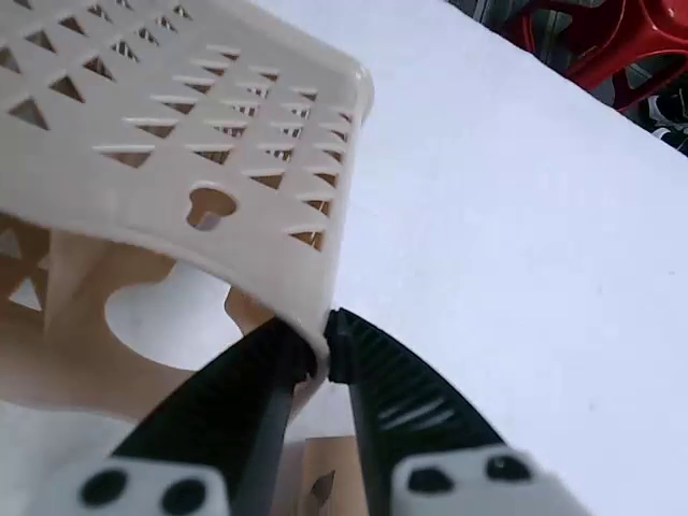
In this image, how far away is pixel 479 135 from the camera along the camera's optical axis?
1.133 ft

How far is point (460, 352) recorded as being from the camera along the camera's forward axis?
0.294m

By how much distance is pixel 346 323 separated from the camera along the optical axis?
0.420ft

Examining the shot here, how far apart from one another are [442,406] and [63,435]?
0.190m

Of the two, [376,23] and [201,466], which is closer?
[201,466]

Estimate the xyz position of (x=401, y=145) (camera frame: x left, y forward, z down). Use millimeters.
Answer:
(-41, 320, -69)

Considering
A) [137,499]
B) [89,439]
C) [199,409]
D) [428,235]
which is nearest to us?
[137,499]

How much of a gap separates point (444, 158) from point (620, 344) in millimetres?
178

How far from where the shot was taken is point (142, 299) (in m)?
0.241

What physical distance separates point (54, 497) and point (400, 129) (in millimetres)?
289

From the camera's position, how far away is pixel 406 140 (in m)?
0.323

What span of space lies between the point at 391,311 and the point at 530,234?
12.3 centimetres

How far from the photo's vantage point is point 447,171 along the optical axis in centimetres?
32.7

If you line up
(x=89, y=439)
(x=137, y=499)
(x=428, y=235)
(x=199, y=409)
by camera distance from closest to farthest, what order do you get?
(x=137, y=499) < (x=199, y=409) < (x=89, y=439) < (x=428, y=235)

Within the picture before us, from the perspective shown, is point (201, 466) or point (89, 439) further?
point (89, 439)

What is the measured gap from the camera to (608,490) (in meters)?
0.306

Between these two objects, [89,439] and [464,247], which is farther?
[464,247]

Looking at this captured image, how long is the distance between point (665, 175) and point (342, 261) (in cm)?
30.1

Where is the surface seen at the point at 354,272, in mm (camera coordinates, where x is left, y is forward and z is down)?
(-9, 283, 13)

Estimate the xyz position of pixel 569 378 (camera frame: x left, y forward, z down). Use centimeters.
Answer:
(-14.9, 31.7, 8.3)

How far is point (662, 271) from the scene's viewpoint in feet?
1.223

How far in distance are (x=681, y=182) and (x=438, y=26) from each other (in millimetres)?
242

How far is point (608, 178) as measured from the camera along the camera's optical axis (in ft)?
1.245
